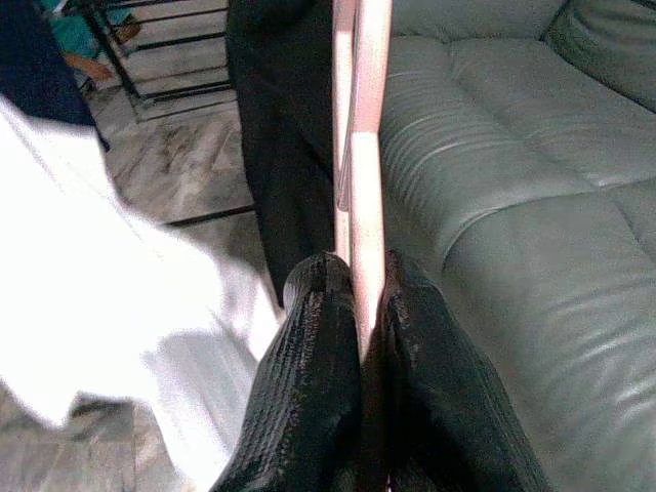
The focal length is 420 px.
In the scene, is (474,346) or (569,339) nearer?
(474,346)

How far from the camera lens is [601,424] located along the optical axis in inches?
16.01

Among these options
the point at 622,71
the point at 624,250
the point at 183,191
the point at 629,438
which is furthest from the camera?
the point at 183,191

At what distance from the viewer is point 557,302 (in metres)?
0.474

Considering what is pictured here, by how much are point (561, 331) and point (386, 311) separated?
1.540 feet

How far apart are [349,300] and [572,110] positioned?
0.894 metres

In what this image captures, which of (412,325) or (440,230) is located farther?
(440,230)

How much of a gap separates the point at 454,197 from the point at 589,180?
223 millimetres

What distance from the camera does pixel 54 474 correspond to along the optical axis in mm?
791

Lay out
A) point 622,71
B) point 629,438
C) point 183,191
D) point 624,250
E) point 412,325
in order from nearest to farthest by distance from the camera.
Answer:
point 412,325 < point 629,438 < point 624,250 < point 622,71 < point 183,191

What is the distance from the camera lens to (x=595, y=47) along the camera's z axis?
0.862 m

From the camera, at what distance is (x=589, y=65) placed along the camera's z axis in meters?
0.872

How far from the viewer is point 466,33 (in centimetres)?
94.7

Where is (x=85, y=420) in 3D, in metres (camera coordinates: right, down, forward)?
(-0.499, 0.376, 0.850)

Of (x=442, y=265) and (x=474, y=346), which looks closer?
(x=474, y=346)

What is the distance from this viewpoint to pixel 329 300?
7.2 cm

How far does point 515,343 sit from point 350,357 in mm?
491

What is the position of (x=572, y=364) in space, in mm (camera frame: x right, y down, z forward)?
(261, 134, 439)

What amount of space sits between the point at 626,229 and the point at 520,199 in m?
0.144

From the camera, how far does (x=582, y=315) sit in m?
0.461

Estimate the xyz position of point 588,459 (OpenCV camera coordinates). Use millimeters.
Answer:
(260, 220, 410)

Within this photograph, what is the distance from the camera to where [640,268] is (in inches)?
20.04

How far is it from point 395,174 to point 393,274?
2.186ft
